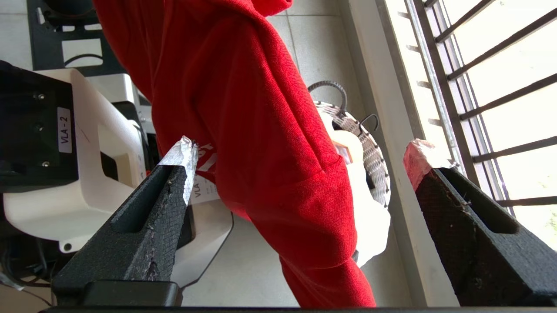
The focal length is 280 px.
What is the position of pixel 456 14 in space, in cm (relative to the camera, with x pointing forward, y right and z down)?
(84.7, 53.3, -43.7)

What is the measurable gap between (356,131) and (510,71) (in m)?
0.417

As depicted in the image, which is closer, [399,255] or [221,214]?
[221,214]

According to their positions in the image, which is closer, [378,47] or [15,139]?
[15,139]

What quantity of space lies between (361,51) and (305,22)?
0.898 feet

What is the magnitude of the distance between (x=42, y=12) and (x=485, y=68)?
1.024 m

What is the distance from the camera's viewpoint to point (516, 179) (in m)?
0.745

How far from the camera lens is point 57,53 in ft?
1.599

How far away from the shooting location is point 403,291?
3.319 feet

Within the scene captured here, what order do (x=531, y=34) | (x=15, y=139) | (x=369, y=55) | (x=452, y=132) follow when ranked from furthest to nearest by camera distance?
1. (x=369, y=55)
2. (x=452, y=132)
3. (x=531, y=34)
4. (x=15, y=139)

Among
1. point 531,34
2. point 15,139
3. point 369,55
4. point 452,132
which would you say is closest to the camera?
point 15,139

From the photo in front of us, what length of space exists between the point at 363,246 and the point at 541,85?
535 mm

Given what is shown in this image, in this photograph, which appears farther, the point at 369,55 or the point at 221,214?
the point at 369,55

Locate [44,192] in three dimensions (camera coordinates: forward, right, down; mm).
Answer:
(234, -198, 29)

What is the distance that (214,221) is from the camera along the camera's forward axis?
684 mm

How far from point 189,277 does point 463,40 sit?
3.293 ft

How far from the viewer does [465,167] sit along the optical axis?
32.14 inches

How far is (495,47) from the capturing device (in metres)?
0.702

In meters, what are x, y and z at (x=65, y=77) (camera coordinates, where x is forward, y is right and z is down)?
(0.257, -0.198, -0.074)

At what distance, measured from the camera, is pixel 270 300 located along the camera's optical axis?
90.9cm

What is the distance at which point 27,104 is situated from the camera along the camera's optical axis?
0.231 metres

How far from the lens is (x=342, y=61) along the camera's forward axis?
1182mm

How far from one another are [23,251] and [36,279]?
4.7 centimetres
